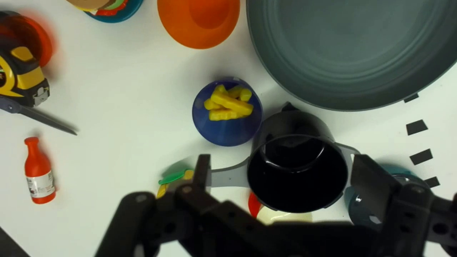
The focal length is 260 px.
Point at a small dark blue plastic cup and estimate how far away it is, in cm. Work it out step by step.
Position in the image: (227, 133)
Opposite edges: (194, 123), (260, 102)
Apparent size = sqrt((260 - 194)**2 + (123 - 102)**2) = 69 px
Real size ~ 8.7 cm
Depth = focal length * real size / apparent size = 260 * 8.7 / 69 = 32.8 cm
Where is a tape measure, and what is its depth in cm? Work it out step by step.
Position in the image: (24, 85)
Opposite edges: (24, 46), (24, 105)
Apparent size = 105 - 46 = 59 px
Real size ~ 7.0 cm
Depth = focal length * real size / apparent size = 260 * 7.0 / 59 = 30.8 cm
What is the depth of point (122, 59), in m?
0.346
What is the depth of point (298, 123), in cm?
30.8
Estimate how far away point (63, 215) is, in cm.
47.1
